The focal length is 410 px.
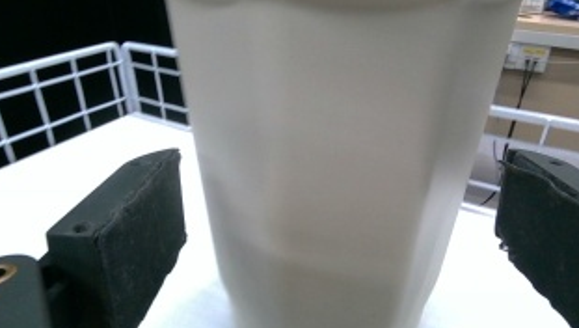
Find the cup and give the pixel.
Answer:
[350,136]

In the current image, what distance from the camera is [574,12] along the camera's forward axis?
1.295 meters

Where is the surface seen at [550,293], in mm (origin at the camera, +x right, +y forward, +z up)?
(54, 82, -27)

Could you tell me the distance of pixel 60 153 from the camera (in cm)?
25.6

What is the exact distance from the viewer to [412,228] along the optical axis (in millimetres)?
100

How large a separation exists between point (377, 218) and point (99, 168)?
0.198 meters

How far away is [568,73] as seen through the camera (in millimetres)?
1242

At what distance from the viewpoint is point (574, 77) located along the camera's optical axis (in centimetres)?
123.9

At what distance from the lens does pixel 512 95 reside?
134.9 centimetres

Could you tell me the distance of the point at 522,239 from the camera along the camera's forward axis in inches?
3.50

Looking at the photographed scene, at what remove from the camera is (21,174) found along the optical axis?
0.237m

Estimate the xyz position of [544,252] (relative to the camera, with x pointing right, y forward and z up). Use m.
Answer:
(0.053, 0.082, -0.018)
